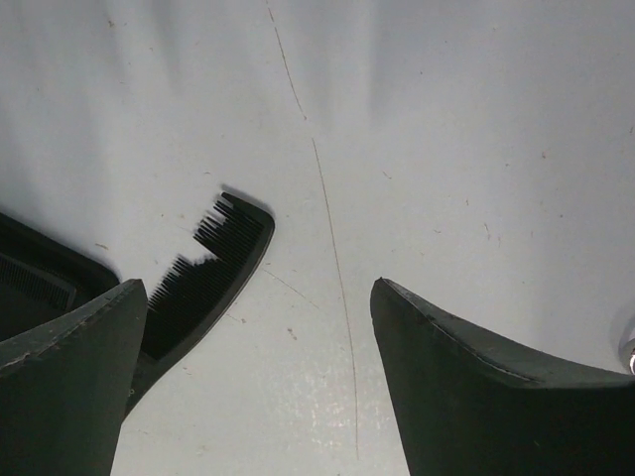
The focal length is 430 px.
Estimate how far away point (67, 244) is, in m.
0.228
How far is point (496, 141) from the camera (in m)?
0.173
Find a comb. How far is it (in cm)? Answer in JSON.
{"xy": [201, 285], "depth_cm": 22.3}
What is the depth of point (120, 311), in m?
0.122
